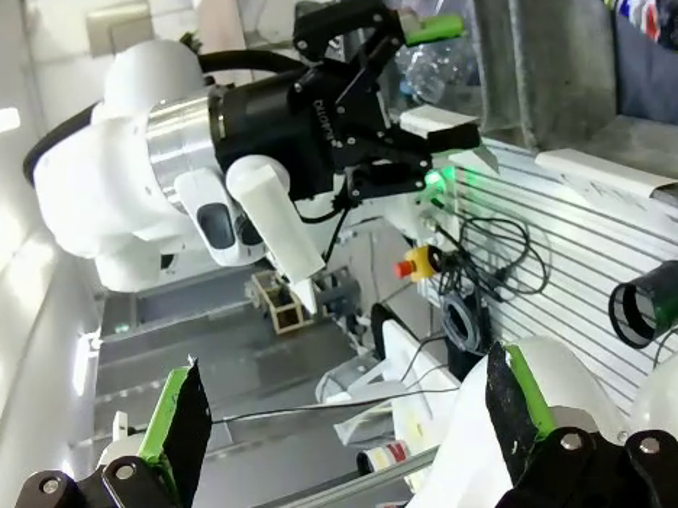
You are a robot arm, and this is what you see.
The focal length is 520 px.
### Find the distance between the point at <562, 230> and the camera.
Roughly 0.788 metres from the viewpoint.

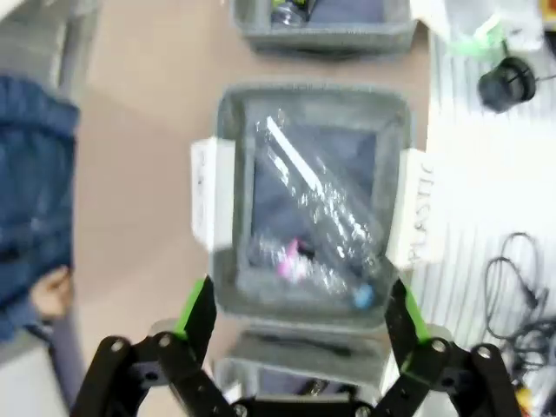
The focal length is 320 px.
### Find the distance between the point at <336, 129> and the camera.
Roughly 0.411 metres from the viewpoint.

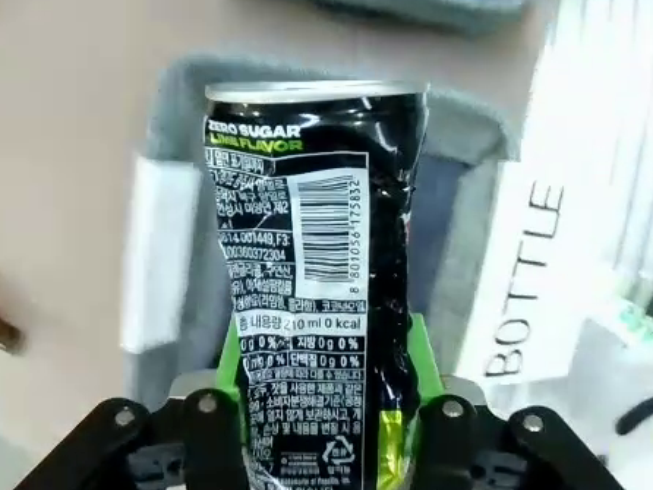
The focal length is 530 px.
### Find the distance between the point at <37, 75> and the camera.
Roughly 0.414 metres from the viewpoint.

